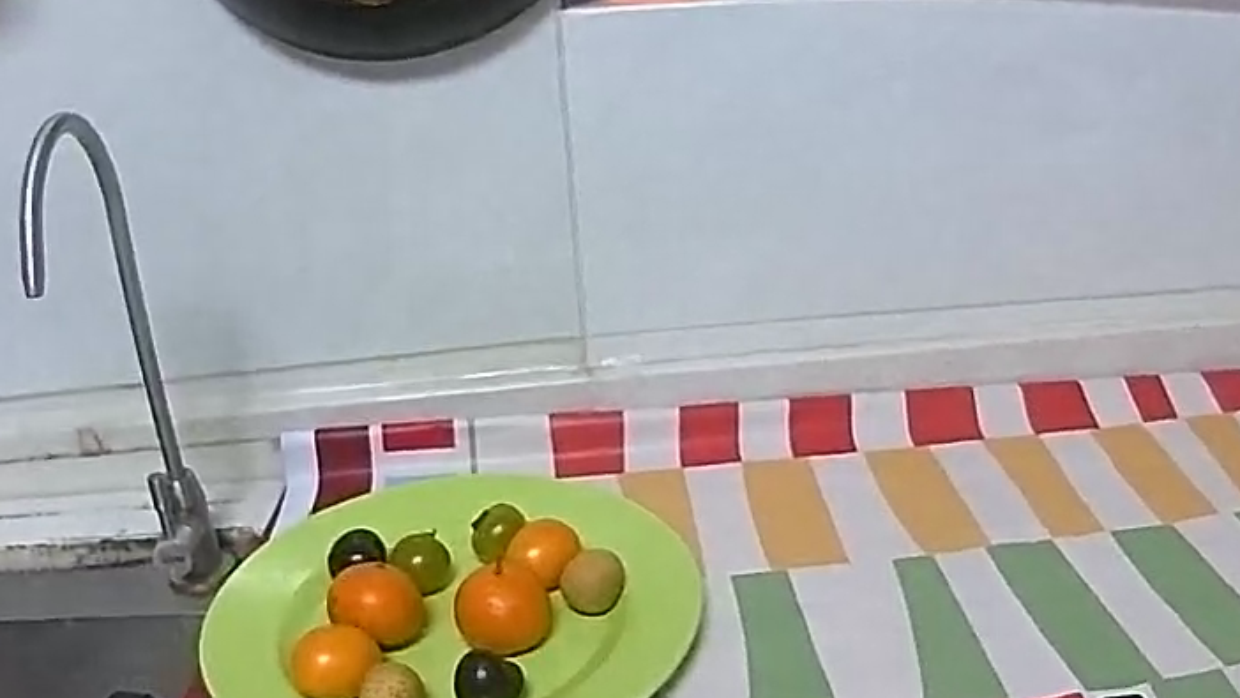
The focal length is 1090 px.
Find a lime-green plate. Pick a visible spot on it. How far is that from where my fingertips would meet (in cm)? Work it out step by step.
Where the fingertips would meet: at (623, 681), depth ≈ 13.1 cm
Lime-green plate: at (594, 668), depth ≈ 42.9 cm
Ahead = object depth - fingertip depth = 42.9 - 13.1 = 29.8 cm
Right of the fingertips ≈ -1.2 cm
Down from the fingertips ≈ 7.4 cm
Total distance = √(ahead² + right² + down²) = √(29.8² + (-1.2)² + 7.4²) = 30.7 cm
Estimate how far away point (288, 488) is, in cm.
59.8
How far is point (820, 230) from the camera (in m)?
0.603
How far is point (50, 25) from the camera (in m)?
0.512
